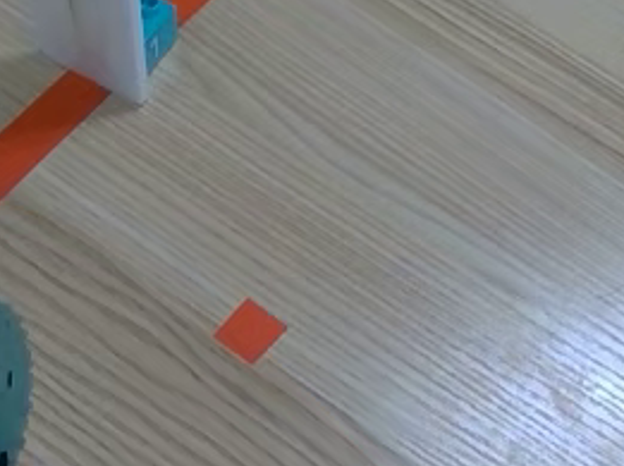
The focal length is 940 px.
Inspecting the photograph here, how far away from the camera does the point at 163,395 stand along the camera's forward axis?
1.120 feet

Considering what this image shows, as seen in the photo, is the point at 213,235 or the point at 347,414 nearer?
the point at 347,414

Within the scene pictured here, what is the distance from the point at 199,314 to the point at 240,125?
84mm

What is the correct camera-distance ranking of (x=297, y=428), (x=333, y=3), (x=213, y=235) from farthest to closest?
(x=333, y=3), (x=213, y=235), (x=297, y=428)

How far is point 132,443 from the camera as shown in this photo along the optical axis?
0.33 meters

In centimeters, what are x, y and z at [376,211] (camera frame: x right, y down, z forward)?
(2.7, -0.8, 37.9)

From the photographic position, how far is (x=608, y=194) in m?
0.39

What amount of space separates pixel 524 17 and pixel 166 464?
0.828 feet

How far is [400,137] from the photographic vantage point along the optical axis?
15.59 inches

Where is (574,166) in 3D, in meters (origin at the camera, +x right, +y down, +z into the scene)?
(0.113, -0.029, 0.395)

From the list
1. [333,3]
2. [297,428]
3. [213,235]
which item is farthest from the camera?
[333,3]

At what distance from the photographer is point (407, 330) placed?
0.36 metres

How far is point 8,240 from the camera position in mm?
365

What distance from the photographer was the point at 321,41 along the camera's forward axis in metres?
0.41

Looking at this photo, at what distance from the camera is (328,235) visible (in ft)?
1.23

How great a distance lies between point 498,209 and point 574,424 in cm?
9.4

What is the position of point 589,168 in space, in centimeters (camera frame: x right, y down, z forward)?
(11.9, -2.8, 39.5)

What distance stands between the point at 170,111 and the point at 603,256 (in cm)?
18.6

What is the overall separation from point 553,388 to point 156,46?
210 mm

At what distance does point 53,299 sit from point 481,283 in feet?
0.53

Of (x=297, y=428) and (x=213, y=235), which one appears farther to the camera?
(x=213, y=235)

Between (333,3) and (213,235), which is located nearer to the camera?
(213,235)

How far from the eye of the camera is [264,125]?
394 millimetres
